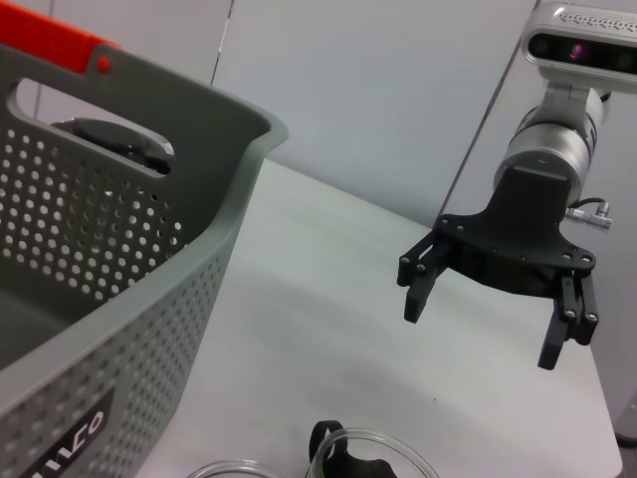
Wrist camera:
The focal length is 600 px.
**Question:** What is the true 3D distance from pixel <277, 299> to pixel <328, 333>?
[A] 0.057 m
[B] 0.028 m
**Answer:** A

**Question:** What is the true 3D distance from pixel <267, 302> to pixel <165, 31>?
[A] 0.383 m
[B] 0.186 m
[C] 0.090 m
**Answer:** A

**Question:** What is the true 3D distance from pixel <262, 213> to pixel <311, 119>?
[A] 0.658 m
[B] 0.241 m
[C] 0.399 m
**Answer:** B

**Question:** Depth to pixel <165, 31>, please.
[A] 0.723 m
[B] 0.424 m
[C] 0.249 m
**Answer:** A

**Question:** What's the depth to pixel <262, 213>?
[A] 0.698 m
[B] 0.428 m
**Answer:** A

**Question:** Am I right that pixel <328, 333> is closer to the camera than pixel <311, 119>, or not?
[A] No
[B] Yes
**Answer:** B

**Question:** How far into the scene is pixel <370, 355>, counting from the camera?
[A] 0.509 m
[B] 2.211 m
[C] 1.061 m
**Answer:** A

